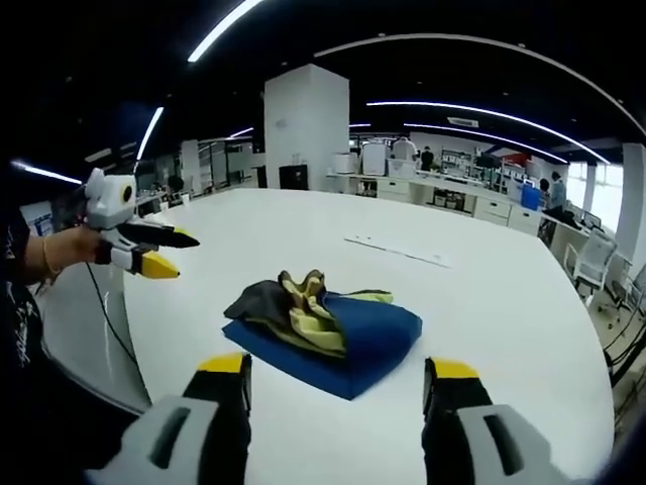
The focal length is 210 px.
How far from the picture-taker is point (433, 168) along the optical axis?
4.68m

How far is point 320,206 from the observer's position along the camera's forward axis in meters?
0.96

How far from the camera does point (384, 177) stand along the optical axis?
2247mm

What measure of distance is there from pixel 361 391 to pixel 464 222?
0.85 m

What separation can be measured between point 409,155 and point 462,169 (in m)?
2.55

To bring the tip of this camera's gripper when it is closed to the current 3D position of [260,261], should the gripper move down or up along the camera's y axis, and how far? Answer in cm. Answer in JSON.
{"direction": "up", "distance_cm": 4.8}

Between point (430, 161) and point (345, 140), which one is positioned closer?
point (345, 140)

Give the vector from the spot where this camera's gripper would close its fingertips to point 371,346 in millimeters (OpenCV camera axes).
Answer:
(32, 45, 98)

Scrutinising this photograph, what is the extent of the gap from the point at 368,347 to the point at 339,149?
3.35 metres

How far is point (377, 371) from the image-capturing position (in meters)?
0.22

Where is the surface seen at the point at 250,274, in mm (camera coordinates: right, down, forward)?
(-179, 35, 435)

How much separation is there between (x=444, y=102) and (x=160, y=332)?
532.0 centimetres

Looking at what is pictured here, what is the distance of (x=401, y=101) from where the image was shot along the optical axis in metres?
3.70

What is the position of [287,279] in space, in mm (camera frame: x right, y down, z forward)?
(-67, 31, 299)

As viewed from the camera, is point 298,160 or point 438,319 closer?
point 438,319

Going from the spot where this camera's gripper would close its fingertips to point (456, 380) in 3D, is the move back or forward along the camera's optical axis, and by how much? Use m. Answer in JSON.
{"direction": "back", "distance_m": 0.058}

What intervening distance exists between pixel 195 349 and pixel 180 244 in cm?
15.3

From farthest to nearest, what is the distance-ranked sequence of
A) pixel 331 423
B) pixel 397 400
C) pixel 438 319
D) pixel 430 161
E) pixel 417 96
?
pixel 430 161 > pixel 417 96 > pixel 438 319 > pixel 397 400 > pixel 331 423

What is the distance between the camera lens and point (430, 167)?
4.72 meters

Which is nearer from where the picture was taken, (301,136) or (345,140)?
(301,136)

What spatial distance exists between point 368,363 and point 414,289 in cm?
20.3

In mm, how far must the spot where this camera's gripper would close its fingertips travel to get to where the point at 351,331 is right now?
101

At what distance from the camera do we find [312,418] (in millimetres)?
173

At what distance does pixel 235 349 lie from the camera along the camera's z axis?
253 mm

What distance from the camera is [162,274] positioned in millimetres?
182

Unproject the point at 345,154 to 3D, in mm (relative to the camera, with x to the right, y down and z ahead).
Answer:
(153, -1324, 2481)

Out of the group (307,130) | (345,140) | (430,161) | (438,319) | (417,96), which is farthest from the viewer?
(430,161)
